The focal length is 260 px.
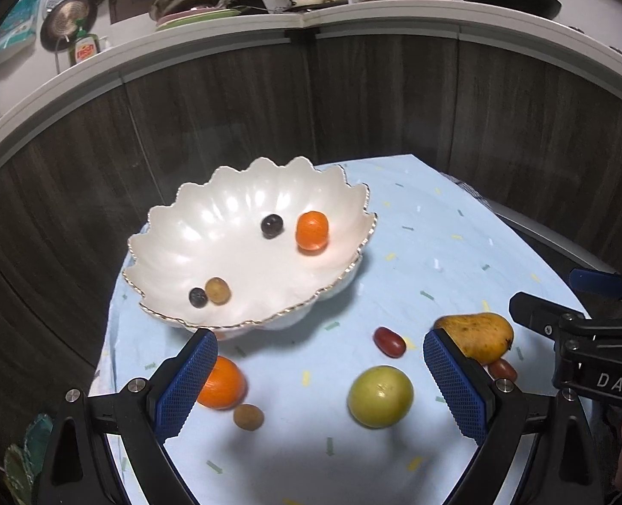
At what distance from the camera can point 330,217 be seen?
33.1cm

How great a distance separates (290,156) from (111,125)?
0.457 m

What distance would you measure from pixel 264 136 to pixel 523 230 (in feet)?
2.028

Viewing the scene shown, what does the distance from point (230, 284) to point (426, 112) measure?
1.552ft

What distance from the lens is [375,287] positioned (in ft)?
0.882

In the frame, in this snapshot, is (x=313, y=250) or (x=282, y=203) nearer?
(x=313, y=250)

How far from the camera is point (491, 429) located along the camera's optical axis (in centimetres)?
4.5

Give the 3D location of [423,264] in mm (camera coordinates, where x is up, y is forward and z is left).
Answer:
(-13, 282, -128)

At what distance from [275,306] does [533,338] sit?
0.889ft

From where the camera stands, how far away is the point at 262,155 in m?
0.608

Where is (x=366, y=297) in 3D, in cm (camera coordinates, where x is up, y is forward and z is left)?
(-4.6, 26.1, -5.6)

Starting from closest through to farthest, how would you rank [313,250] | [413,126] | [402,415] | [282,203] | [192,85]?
[402,415], [313,250], [282,203], [192,85], [413,126]

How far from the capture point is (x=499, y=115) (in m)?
0.329

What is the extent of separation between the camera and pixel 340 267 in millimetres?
261

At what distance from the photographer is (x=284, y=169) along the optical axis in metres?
0.370

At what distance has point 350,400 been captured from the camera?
16.4 cm

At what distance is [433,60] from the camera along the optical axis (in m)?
0.354

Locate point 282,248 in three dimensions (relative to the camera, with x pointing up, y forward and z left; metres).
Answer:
(0.005, 0.319, 0.035)

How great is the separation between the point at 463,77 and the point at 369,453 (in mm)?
549

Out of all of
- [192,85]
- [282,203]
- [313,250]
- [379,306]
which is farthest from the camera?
[192,85]

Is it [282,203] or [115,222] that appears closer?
[282,203]

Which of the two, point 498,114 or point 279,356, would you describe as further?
point 498,114

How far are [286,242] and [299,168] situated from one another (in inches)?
4.50
